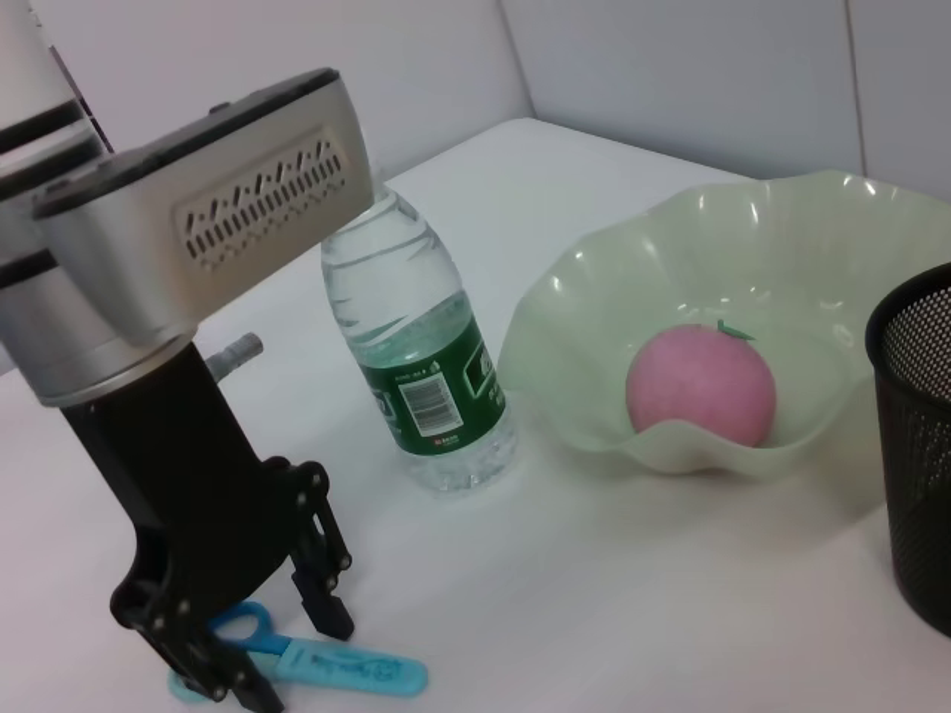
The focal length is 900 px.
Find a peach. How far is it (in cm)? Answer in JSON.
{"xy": [699, 389], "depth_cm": 36.8}
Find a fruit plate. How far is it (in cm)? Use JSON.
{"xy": [699, 297], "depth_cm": 49.1}
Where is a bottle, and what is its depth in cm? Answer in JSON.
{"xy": [424, 372], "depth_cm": 40.1}
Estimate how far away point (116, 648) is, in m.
0.430
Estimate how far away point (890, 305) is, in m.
0.289
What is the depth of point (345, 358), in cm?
59.2
